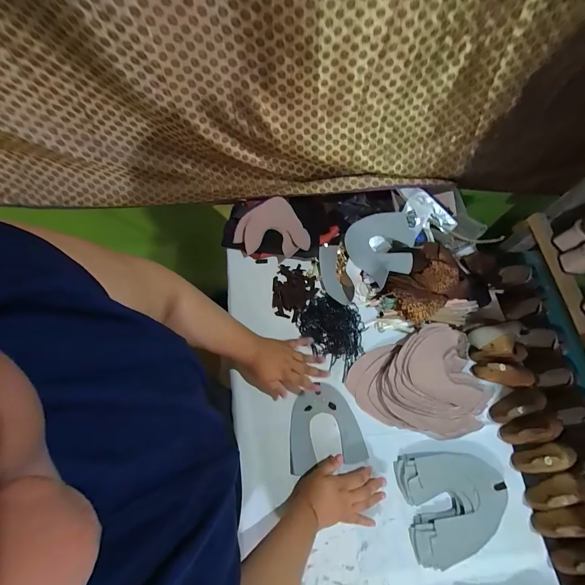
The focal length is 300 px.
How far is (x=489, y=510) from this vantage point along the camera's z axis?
0.569 meters

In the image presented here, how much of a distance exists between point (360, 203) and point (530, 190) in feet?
2.139

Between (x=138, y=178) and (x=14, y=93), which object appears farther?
(x=138, y=178)

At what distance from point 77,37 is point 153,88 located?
128 mm

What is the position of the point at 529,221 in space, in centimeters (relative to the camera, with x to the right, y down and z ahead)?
(62.7, -18.8, 79.7)

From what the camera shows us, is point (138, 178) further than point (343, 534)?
Yes

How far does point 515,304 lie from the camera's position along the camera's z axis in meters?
0.856

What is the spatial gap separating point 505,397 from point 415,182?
584mm

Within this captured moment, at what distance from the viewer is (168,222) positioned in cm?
107.0

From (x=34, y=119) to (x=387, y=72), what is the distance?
2.492ft

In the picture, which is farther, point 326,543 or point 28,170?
point 28,170

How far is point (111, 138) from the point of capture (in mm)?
722

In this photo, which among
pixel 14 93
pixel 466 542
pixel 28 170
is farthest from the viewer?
pixel 28 170

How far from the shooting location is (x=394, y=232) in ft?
2.542

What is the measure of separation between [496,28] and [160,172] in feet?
2.575

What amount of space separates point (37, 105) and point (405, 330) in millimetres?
955

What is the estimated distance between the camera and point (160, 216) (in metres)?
1.046

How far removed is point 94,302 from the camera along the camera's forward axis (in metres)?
0.248

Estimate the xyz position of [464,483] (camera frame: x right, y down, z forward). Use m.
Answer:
(0.340, 0.376, 0.596)

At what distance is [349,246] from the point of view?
2.583 feet

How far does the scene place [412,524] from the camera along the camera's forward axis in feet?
1.875

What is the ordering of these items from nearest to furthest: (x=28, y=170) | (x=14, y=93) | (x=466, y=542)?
(x=466, y=542) < (x=14, y=93) < (x=28, y=170)

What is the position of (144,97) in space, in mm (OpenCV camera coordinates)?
(-300, -395, 611)
